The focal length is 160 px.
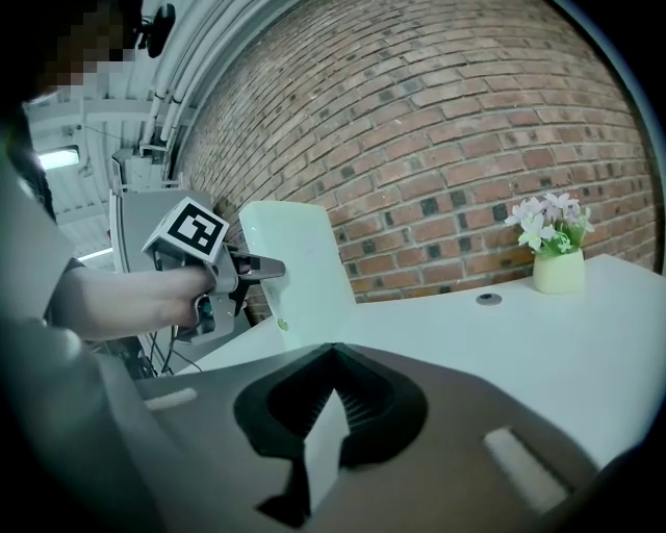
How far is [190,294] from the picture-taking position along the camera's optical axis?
0.453 feet

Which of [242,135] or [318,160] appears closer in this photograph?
[318,160]

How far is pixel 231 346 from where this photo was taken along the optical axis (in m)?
0.433

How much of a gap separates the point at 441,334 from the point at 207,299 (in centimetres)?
36.9

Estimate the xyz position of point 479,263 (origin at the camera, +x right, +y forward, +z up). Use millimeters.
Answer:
(382, 325, 5)

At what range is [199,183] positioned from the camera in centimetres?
94.2

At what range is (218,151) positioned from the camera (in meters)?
0.733

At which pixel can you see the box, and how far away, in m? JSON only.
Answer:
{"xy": [297, 270], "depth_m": 0.314}

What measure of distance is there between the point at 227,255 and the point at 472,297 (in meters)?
0.484

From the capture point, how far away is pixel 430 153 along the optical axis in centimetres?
31.6

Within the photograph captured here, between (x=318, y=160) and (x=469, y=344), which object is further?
(x=318, y=160)

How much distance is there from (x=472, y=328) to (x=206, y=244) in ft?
1.379

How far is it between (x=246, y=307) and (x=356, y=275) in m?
0.816

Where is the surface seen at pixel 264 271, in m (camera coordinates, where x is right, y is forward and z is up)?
(-0.102, 0.226, -0.008)

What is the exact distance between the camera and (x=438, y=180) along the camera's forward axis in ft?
1.074

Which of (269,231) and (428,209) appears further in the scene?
(428,209)

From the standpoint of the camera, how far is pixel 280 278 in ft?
0.916

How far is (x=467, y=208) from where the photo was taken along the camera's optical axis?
0.311m
